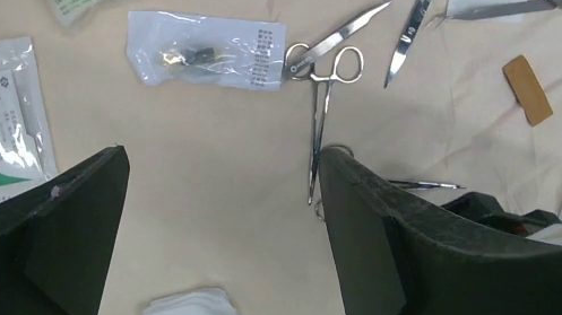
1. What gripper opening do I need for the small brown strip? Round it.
2 centimetres
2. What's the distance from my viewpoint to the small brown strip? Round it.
36 centimetres
